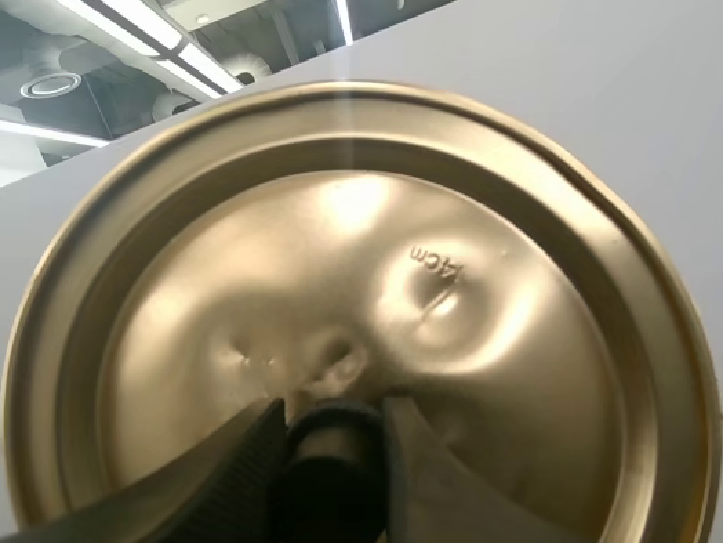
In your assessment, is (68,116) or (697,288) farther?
(68,116)

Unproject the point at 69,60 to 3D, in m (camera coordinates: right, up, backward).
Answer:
(-0.762, 0.553, -1.455)

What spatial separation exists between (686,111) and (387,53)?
0.186 meters

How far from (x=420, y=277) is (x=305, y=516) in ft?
0.228

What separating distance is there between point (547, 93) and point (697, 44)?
0.327ft

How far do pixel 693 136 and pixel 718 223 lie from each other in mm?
55

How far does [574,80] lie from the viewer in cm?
32.4

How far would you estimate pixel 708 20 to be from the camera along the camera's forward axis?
0.323 m

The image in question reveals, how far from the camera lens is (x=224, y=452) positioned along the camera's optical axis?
9.8cm

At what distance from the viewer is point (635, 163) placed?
0.316m

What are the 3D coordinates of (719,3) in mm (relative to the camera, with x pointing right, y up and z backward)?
(224, 168, -324)

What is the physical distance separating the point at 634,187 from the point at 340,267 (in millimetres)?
239

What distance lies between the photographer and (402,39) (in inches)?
13.04

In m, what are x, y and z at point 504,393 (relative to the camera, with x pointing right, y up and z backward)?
(0.040, -0.034, -0.146)

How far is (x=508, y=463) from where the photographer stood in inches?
5.73

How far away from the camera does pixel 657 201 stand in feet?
1.026

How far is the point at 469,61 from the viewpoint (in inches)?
12.92

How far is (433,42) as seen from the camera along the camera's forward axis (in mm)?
330

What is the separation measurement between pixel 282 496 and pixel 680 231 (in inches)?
11.62
